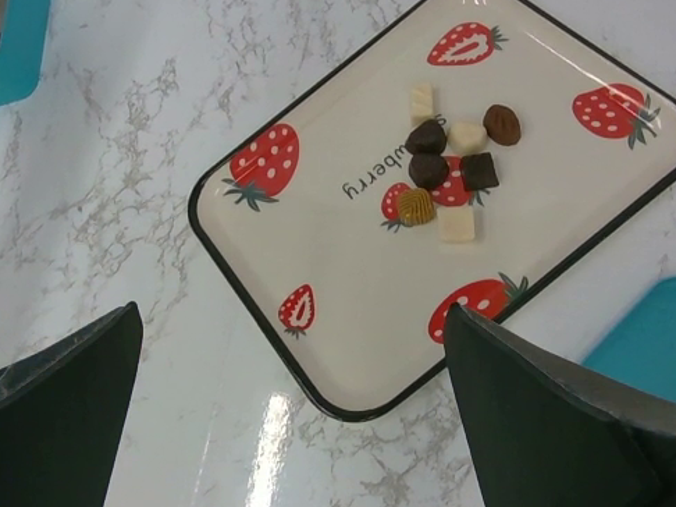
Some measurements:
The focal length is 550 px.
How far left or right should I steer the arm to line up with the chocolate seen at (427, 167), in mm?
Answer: Right: 110mm
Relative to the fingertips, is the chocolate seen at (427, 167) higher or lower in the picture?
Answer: Higher
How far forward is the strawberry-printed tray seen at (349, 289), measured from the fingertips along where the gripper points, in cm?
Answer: 17.7cm
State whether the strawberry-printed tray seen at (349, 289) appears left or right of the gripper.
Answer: Right
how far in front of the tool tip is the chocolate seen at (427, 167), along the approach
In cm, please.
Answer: 25.4cm
